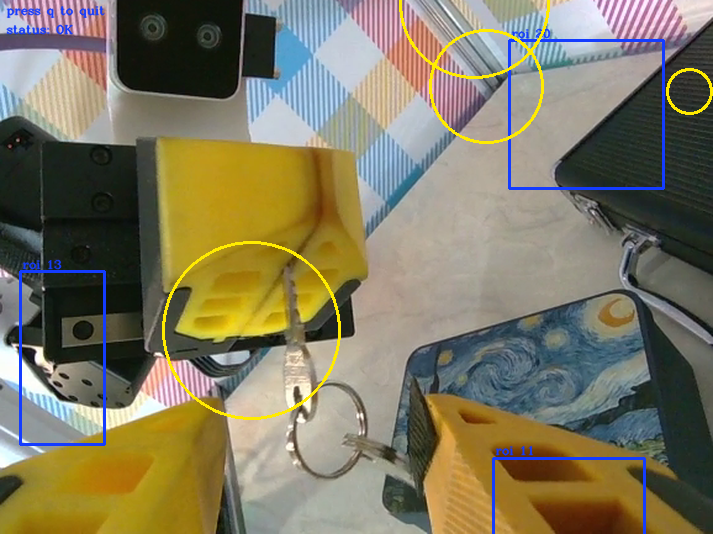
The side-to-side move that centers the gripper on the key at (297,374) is 0.5 cm to the left.
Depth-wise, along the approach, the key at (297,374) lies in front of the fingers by 1.2 cm.
